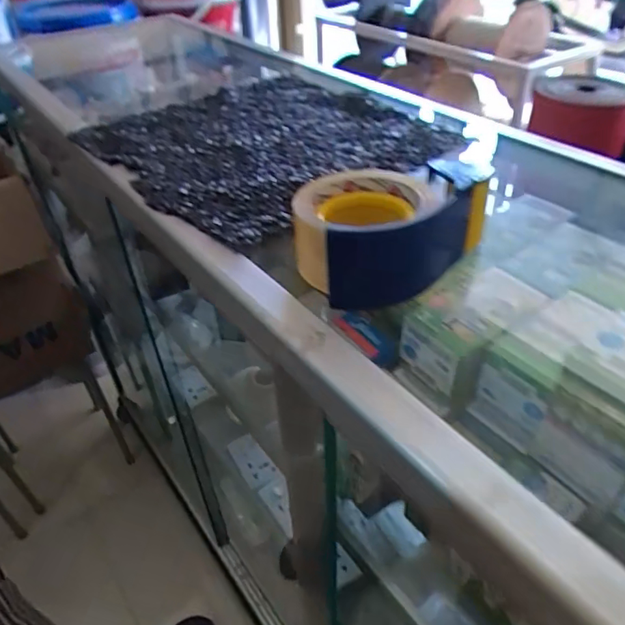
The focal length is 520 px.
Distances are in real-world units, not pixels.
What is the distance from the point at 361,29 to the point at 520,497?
7.482 ft

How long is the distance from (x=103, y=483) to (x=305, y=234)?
1657 mm

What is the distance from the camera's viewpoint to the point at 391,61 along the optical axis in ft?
6.97

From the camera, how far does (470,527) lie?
239mm

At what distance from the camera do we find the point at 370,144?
21.88 inches

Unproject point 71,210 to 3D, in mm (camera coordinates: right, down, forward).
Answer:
(-505, -213, 1080)

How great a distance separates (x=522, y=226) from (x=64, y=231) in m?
1.01

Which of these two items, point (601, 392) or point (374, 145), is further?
point (374, 145)

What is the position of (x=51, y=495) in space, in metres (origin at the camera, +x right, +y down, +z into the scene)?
(-0.857, 0.600, 1.696)

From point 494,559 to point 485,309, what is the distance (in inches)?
9.75

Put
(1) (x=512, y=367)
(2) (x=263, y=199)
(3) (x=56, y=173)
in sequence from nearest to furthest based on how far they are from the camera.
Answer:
(1) (x=512, y=367) → (2) (x=263, y=199) → (3) (x=56, y=173)

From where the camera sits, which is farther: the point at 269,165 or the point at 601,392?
the point at 269,165

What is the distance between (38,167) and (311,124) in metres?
0.74

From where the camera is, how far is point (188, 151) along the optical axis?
1.836 feet

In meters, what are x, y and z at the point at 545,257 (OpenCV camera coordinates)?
(0.226, -0.053, 0.499)

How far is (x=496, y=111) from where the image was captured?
2.05 metres

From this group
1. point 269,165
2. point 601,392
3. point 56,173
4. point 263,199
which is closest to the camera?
point 601,392

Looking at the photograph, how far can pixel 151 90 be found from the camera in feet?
4.91

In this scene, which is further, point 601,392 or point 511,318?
point 511,318

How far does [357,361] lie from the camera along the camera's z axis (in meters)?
0.32

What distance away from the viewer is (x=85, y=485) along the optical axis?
172.8cm

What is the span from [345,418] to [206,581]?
1.58m

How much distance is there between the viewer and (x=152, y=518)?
171.1cm
